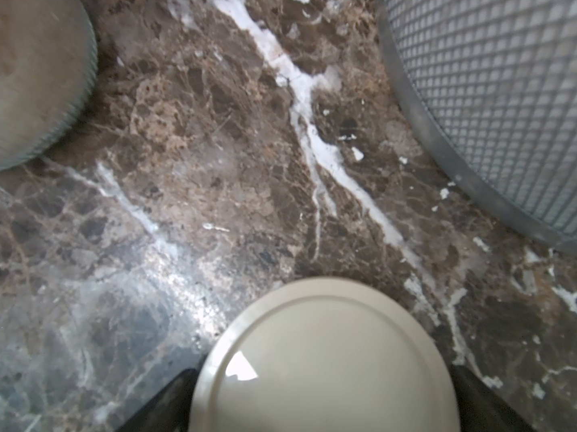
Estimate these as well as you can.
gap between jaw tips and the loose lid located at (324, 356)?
about 1.6 cm
